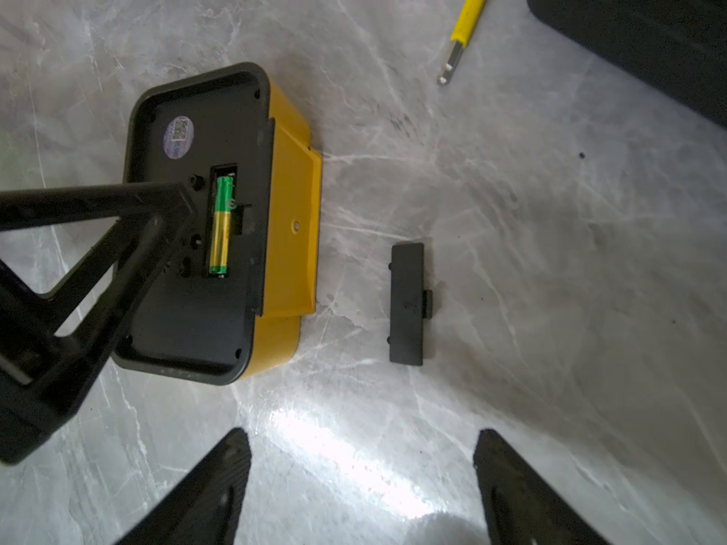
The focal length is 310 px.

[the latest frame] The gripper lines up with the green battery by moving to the left.
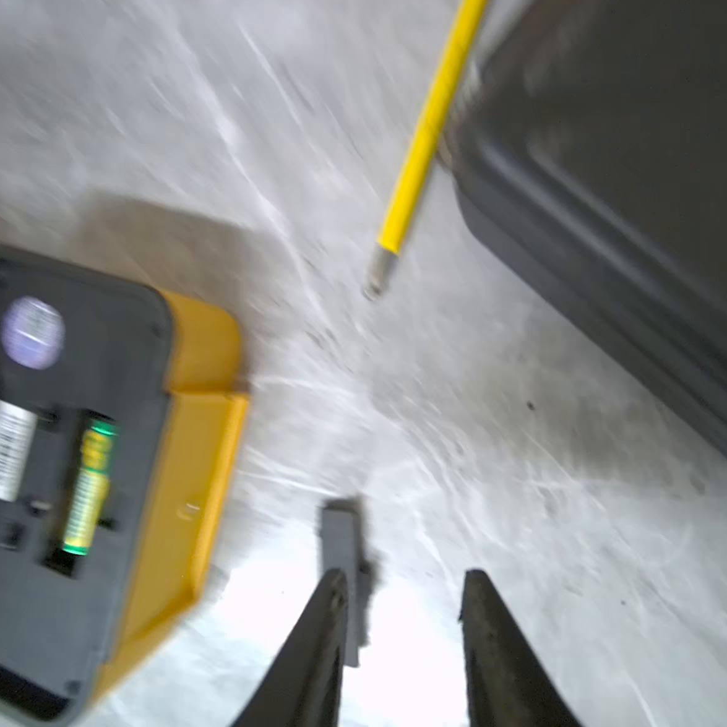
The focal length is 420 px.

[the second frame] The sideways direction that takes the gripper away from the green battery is right.
